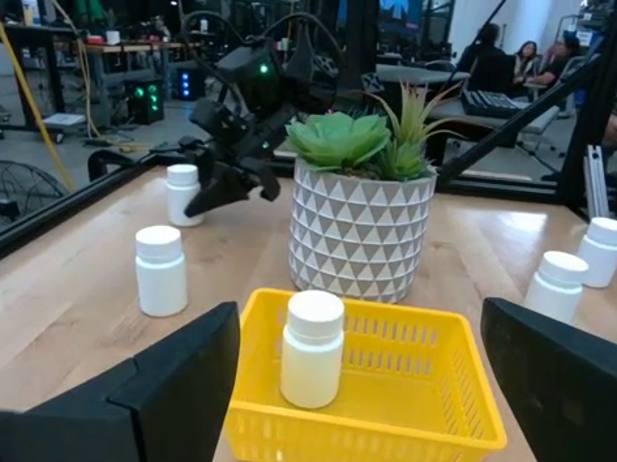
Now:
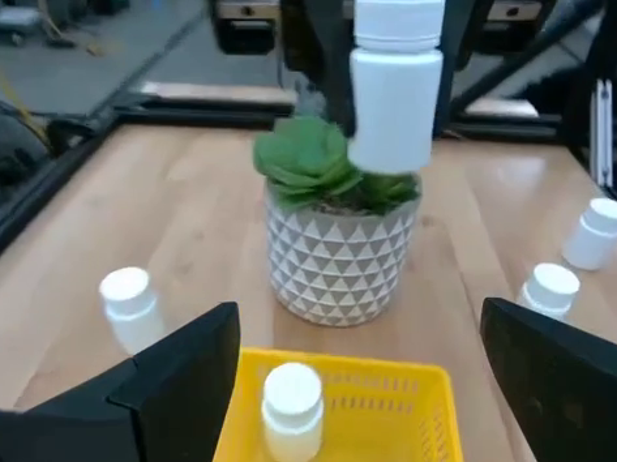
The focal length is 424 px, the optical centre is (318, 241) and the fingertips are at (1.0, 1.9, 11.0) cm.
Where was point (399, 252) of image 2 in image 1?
[417, 228]
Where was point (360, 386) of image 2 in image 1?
[379, 334]
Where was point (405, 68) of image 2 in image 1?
out of view
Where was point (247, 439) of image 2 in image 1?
[264, 375]
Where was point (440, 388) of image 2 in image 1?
[460, 332]
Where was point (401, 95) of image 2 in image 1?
out of view
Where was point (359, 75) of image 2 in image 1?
out of view
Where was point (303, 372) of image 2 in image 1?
[326, 295]
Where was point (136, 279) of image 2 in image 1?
[168, 233]
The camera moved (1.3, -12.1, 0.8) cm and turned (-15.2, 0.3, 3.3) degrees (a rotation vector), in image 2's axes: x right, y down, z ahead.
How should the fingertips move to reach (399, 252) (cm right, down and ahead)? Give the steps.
Match in image 1: (417, 228)
Lens distortion: small
Without the rotation = (417, 228) rotated by (15.2, -0.3, -3.3) degrees = (415, 106)
Parallax in y = 106 − 252 = -146 px
Pixels from centre = 106 − 241 = -135 px
Depth = (focal length × move down − pixels from centre × move ahead) / parallax = (424 × (-12.1) − (-135) × 0.8) / (-146) = (-5130.4 − (-108)) / (-146) = -5022.4 / (-146) = 34.4 cm
Right of the camera = (x − centre x) × depth / focal length = (399 − 318) × 34.4 / 424 = 6.6 cm
Down from the camera = (y − centre y) × depth / focal length = (252 − 241) × 34.4 / 424 = 0.9 cm
From the fingertips = (right, down, depth) − fingertips = (6.6, 0.9, 34.4) − (1.0, 1.9, 11.0) = (5.6, -1.0, 23.4) cm
If I closed now, would that point be between the fingertips? no
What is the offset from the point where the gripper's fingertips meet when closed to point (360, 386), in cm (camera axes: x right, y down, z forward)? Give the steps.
Match in image 1: (379, 334)
Lens distortion: small
Without the rotation = (379, 334) rotated by (15.2, -0.3, -3.3) degrees = (377, 217)
Parallax in y = 217 − 386 = -169 px
Pixels from centre = 217 − 241 = -24 px
Depth = (focal length × move down − pixels from centre × move ahead) / parallax = (424 × (-12.1) − (-24) × 0.8) / (-169) = (-5130.4 − (-19.2)) / (-169) = -5111.2 / (-169) = 30.2 cm
Right of the camera = (x − centre x) × depth / focal length = (360 − 318) × 30.2 / 424 = 3.0 cm
Down from the camera = (y − centre y) × depth / focal length = (386 − 241) × 30.2 / 424 = 10.3 cm
From the fingertips = (right, down, depth) − fingertips = (3.0, 10.3, 30.2) − (1.0, 1.9, 11.0) = (2.0, 8.4, 19.2) cm
If I closed now, would that point be between the fingertips? no
